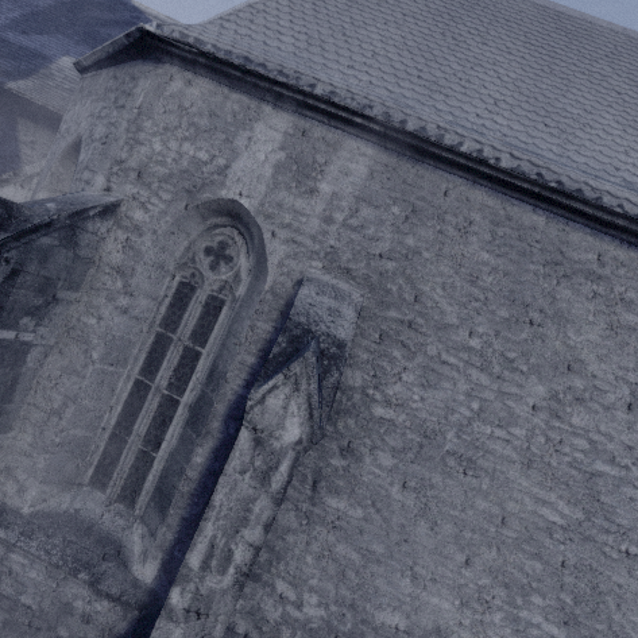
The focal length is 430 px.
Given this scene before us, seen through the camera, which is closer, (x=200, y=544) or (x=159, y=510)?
(x=200, y=544)

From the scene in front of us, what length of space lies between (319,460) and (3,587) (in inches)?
134

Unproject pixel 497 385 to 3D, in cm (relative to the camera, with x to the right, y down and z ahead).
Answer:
(175, 63, 442)

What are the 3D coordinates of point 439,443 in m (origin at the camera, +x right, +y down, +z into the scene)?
(1.18, 1.20, 4.46)

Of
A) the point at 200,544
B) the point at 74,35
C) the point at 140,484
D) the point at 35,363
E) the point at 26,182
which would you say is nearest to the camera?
the point at 200,544

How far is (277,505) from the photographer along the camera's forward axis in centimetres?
335

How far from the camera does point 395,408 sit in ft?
14.7

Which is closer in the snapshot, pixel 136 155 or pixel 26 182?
pixel 136 155

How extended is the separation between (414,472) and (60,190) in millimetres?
5852

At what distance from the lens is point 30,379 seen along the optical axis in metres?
4.50

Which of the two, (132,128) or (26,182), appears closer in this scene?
(132,128)

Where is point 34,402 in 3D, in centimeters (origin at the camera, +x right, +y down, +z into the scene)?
(-306, 87, 463)

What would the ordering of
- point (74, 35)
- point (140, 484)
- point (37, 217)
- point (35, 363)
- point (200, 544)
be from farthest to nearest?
point (74, 35) → point (140, 484) → point (35, 363) → point (37, 217) → point (200, 544)

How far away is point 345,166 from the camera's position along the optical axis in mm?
4428

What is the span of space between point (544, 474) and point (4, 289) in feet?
17.8

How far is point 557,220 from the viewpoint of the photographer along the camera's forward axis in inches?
171

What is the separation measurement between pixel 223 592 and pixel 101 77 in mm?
6040

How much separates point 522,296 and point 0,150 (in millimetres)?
10464

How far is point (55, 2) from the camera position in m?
10.6

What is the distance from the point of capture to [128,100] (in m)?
4.63

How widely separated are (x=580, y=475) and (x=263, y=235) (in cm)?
390

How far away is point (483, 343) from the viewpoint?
442 centimetres

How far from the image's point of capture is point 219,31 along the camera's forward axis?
4.76 metres
